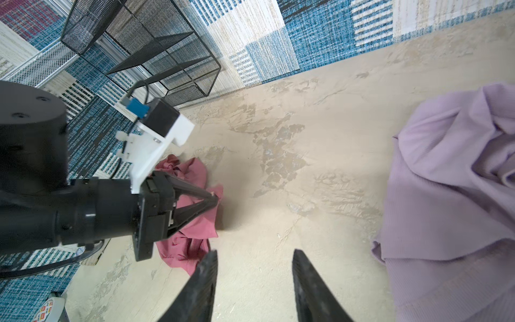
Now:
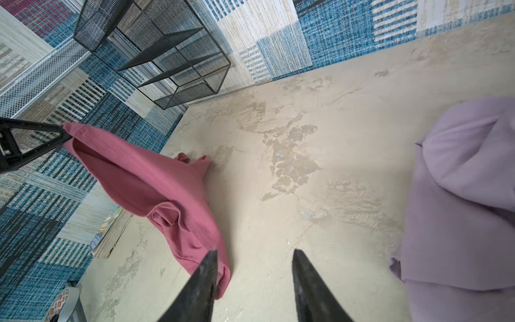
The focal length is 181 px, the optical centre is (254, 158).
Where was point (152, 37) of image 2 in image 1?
[142, 41]
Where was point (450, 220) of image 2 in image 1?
[422, 201]
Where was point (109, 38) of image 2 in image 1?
[97, 41]
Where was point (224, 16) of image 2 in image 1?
[213, 21]
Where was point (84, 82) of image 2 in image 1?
[71, 85]
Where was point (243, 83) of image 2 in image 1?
[233, 86]
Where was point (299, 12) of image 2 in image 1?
[286, 18]
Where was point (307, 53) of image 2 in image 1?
[294, 57]
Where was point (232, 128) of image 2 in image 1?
[223, 129]
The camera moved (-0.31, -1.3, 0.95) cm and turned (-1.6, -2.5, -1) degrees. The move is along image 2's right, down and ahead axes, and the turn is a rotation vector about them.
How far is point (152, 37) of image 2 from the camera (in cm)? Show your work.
Match in image 1: (142, 41)
Lens distortion: small, but non-square pixels can throw off triangulation
Estimated depth ≈ 61.4 cm
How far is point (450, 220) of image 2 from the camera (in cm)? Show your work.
Match in image 1: (422, 201)
Lens distortion: small
Without the rotation = (422, 201) rotated by (1.6, 2.5, 1) degrees = (435, 201)
Shift in y = 201 - 220 = -19 px
Pixels from centre = 201 - 158 = 43 px
Depth = (focal length × move down - pixels from centre × move ahead) / shift = (181 × (-1.3) - 43 × 0.95) / (-19) = (-235.3 - 40.85) / (-19) = -276.15 / (-19) = 14.5 cm
